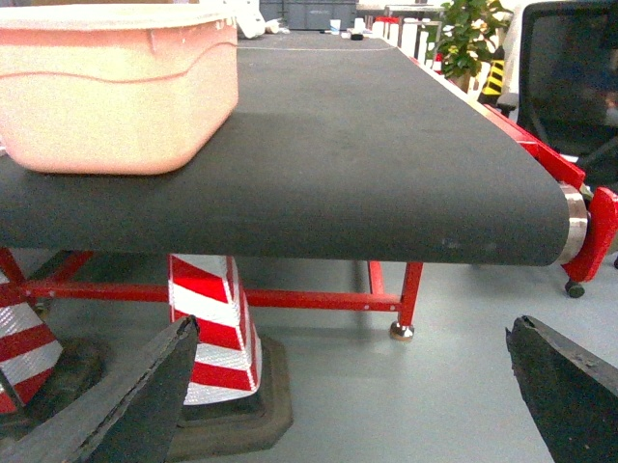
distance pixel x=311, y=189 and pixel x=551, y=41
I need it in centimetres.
122.8
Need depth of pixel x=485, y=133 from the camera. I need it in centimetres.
54.1
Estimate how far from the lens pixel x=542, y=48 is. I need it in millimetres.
1218
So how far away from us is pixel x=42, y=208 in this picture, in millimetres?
391
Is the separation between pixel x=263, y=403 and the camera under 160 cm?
Yes
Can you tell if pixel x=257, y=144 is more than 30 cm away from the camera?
Yes
